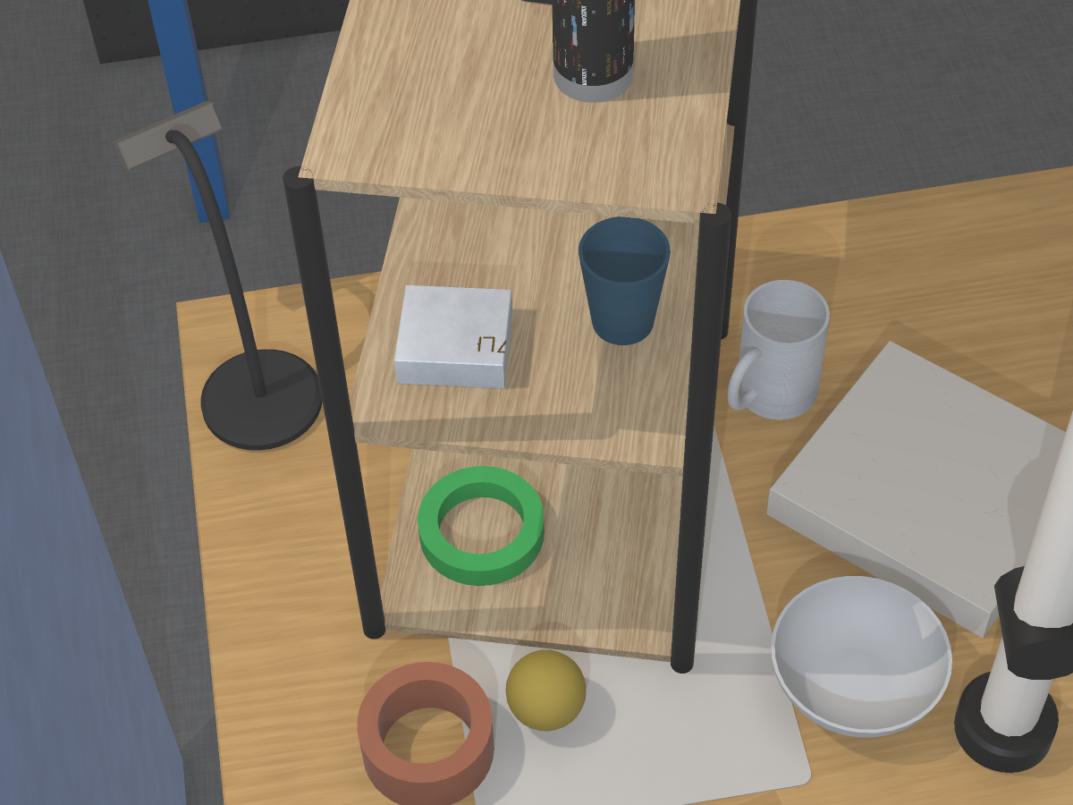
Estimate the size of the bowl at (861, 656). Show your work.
Actual size ≈ 14.8 cm
Edge pixels: (772, 656), (951, 656)
Size in pixels = 951 - 772 = 179 px
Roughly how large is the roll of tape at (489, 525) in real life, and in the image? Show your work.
Actual size ≈ 11.1 cm
Edge pixels: (418, 525), (544, 525)
Size in pixels = 544 - 418 = 126 px
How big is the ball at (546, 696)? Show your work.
Actual size ≈ 6.5 cm
Edge pixels: (546, 649), (546, 730)
Size in pixels = 730 - 649 = 81 px
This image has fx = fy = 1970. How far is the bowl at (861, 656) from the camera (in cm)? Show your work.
Depth = focal length · actual size / size in pixels = 1970 · 14.8 / 179 = 162.9 cm
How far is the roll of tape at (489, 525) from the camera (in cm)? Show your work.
Depth = focal length · actual size / size in pixels = 1970 · 11.1 / 126 = 173.5 cm
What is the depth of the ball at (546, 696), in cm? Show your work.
Depth = focal length · actual size / size in pixels = 1970 · 6.5 / 81 = 158.1 cm
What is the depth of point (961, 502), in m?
1.724
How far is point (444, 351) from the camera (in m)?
1.485
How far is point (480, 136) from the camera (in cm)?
127.5
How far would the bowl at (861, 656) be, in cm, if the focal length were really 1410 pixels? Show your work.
Depth = focal length · actual size / size in pixels = 1410 · 14.8 / 179 = 116.6 cm
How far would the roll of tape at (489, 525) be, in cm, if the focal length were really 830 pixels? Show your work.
Depth = focal length · actual size / size in pixels = 830 · 11.1 / 126 = 73.1 cm
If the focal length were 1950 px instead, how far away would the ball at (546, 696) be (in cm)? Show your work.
Depth = focal length · actual size / size in pixels = 1950 · 6.5 / 81 = 156.5 cm
